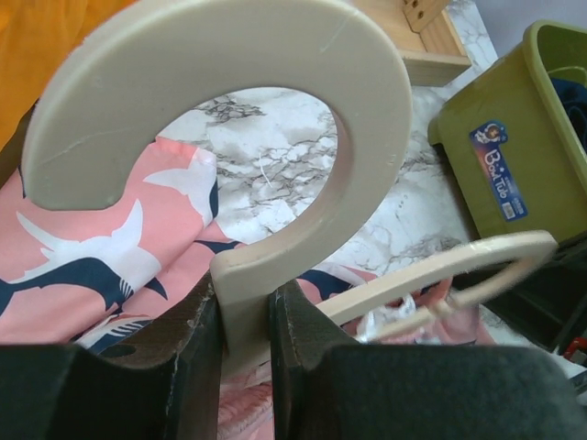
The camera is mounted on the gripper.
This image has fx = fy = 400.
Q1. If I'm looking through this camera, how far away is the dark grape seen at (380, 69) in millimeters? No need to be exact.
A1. dark grape not visible

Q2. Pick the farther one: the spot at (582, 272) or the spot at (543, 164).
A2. spot at (543, 164)

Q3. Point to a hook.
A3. (373, 128)

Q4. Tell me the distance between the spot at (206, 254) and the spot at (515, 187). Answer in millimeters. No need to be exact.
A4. 365

